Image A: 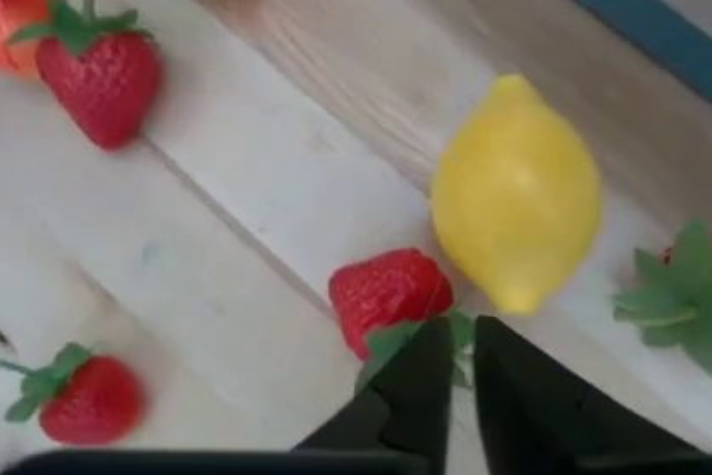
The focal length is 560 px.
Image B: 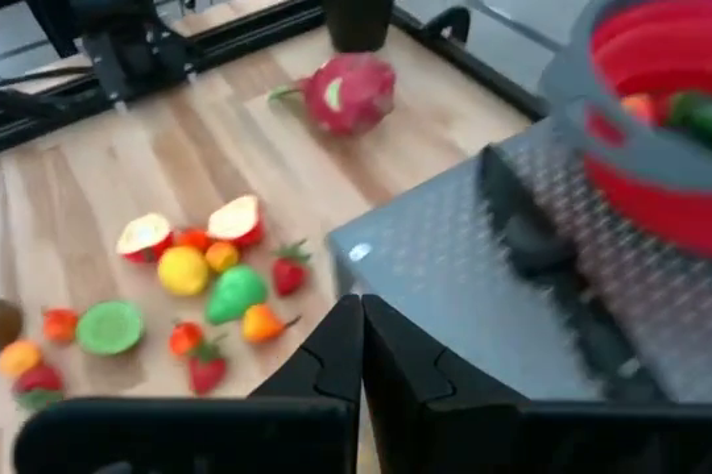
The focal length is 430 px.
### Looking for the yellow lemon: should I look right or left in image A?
right

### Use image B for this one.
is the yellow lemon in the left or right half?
left

